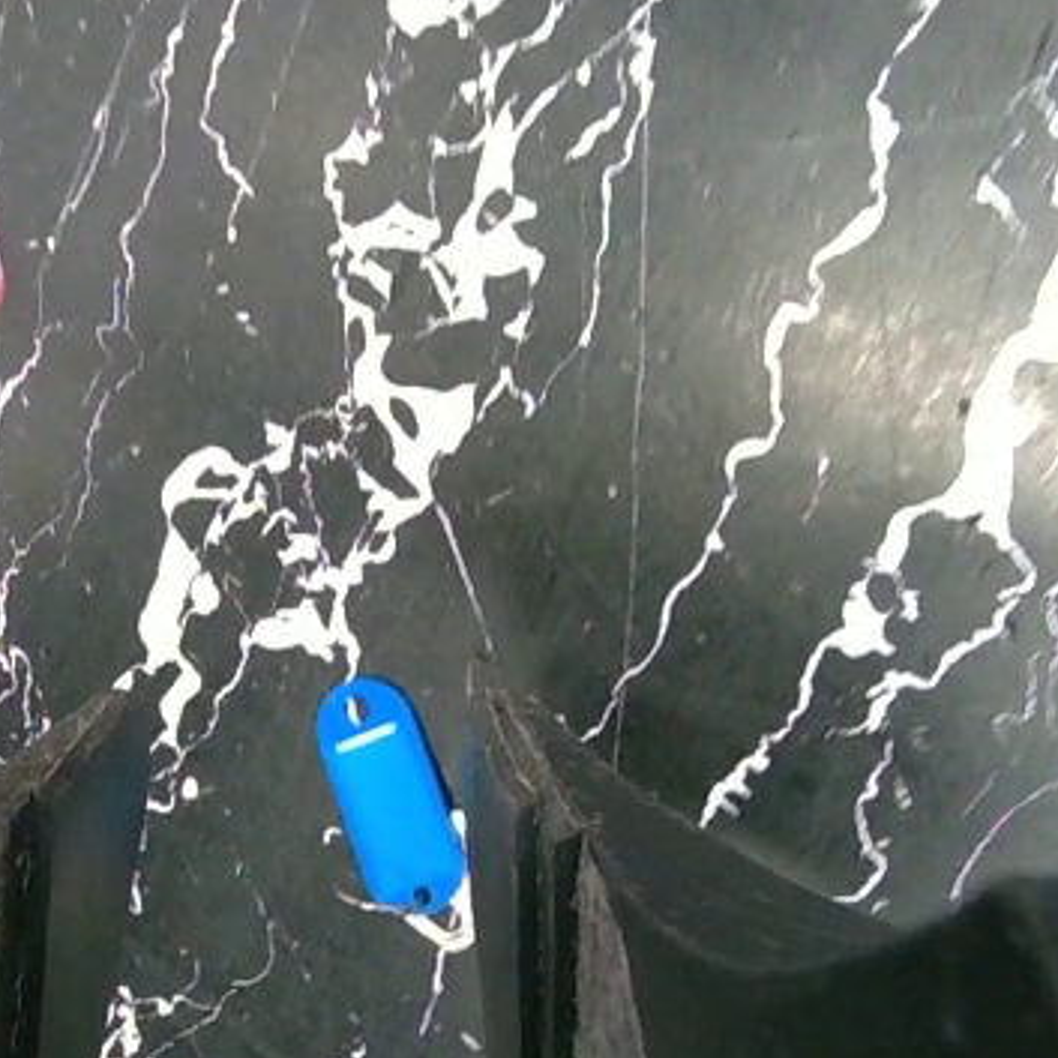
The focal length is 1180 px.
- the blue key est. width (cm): 2.2
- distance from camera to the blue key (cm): 23.4
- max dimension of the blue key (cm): 4.8
